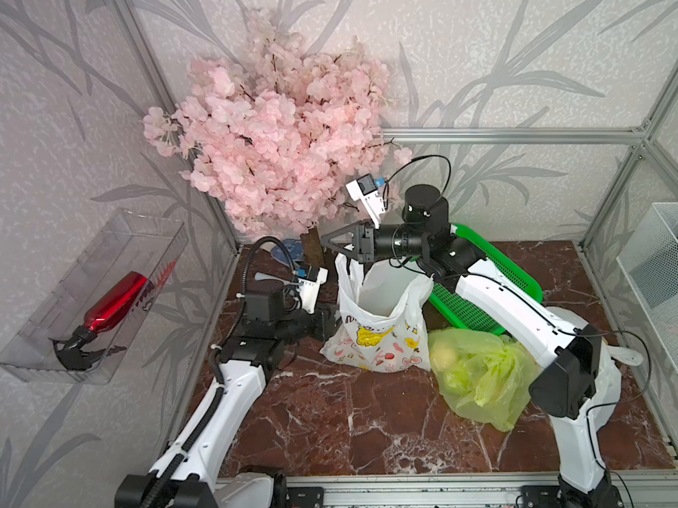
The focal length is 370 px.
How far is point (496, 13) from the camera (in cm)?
77.8
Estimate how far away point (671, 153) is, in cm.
90.6
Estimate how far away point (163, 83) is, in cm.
85.9
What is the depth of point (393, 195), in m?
0.87
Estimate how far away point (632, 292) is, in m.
0.85
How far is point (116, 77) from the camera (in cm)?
75.6
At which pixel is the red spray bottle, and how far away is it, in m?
(112, 308), 0.643 m
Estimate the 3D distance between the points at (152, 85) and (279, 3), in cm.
34.6
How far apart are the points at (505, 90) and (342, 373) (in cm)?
80.9
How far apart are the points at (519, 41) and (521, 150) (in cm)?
28.1
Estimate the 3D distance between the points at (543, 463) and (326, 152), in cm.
80.7
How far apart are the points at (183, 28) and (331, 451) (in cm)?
96.9
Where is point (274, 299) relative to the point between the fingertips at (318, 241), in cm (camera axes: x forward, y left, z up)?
-3.2, 6.9, -10.2
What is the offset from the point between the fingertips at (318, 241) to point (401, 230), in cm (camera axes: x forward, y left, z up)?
-2.6, -14.8, 1.6
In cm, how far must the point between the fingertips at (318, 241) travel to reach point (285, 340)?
18.9
